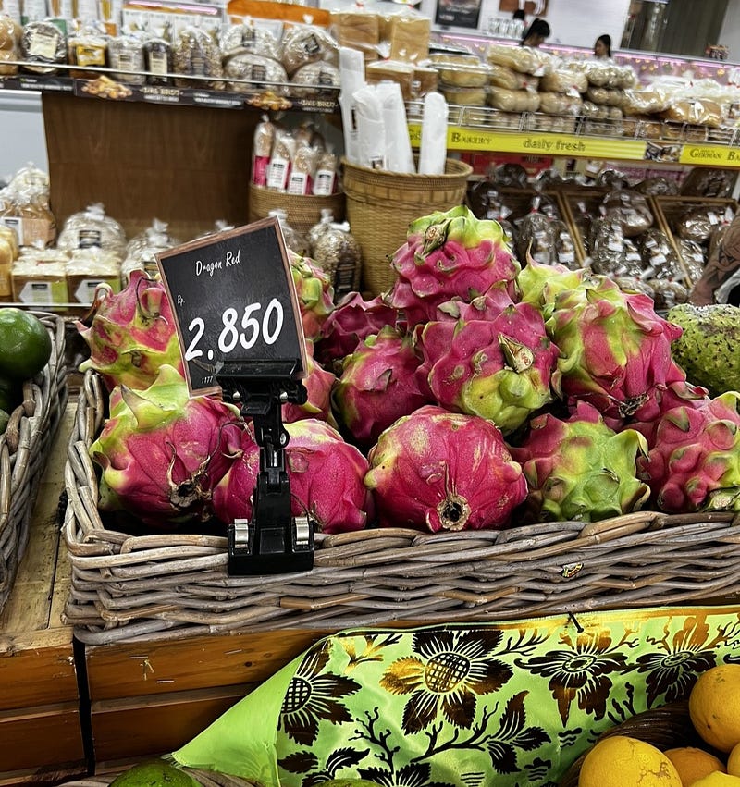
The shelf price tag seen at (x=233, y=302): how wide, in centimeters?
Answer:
7.6
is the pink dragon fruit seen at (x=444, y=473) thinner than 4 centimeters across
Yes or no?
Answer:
No
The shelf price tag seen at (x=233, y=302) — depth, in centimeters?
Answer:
66.6
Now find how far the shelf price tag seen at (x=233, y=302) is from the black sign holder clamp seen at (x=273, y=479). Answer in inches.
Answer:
4.4
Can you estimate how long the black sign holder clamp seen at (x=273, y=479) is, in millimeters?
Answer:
128
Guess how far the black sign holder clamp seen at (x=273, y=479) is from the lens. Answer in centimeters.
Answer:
65.1
